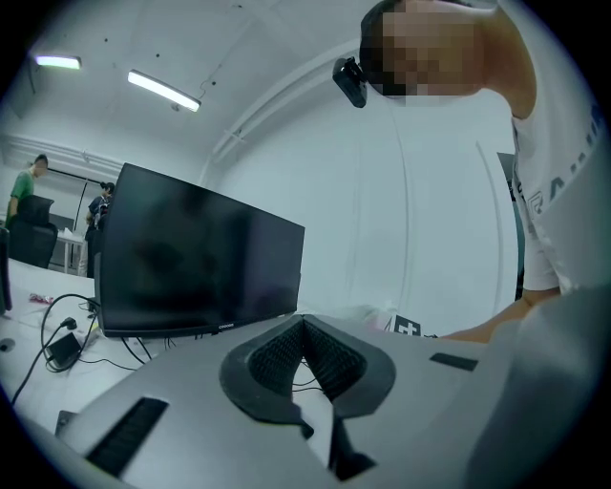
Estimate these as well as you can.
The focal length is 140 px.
Prompt: Please report the distance between the lens and pixel (302, 272).
Response: 1.090 metres.

Prompt: how far is it pixel (317, 136) to pixel (302, 272)
Response: 1.313 metres.

Prompt: What's the depth to pixel (282, 204)?
Response: 1.367 metres.

Prompt: Quick check: how far is pixel (282, 204) from pixel (395, 301)?
Response: 1.210 metres.

Prompt: What's the camera depth reading for pixel (412, 264)?
Response: 0.642 metres.

Prompt: From the camera, how far is pixel (317, 136)?
Response: 1.235 metres.

